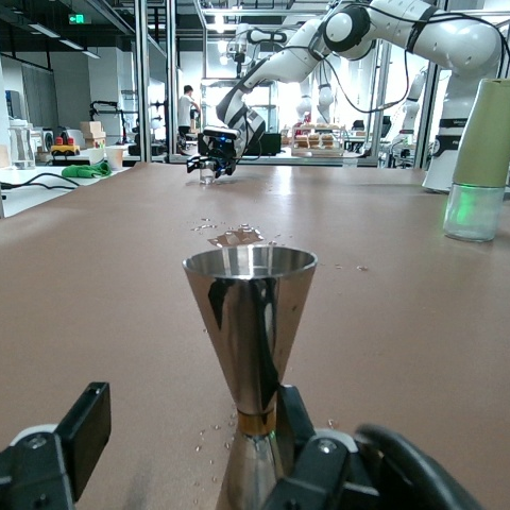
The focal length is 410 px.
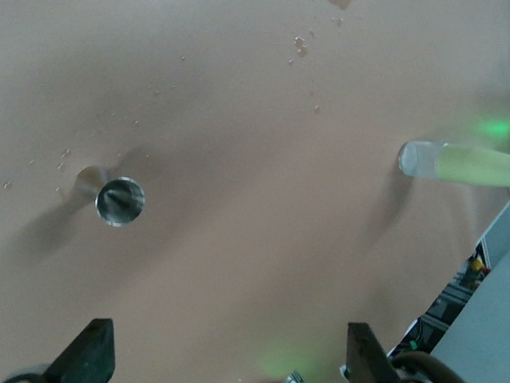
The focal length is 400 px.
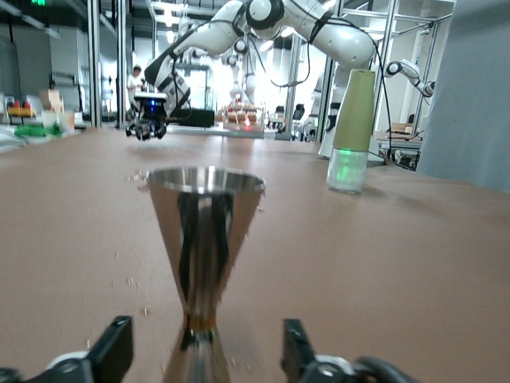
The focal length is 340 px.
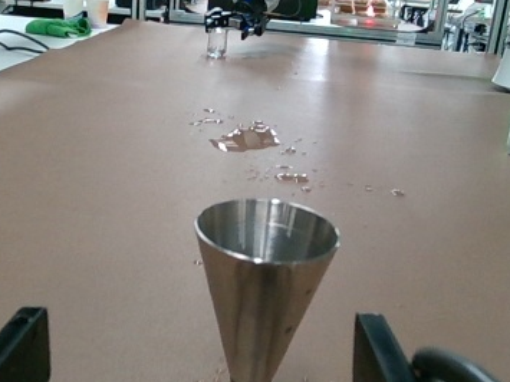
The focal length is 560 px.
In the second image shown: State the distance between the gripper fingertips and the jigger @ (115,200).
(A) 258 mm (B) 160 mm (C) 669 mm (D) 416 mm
A
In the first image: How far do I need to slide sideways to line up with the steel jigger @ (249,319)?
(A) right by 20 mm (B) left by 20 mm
A
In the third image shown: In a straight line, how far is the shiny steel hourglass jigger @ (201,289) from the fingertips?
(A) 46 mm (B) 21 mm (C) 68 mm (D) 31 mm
A
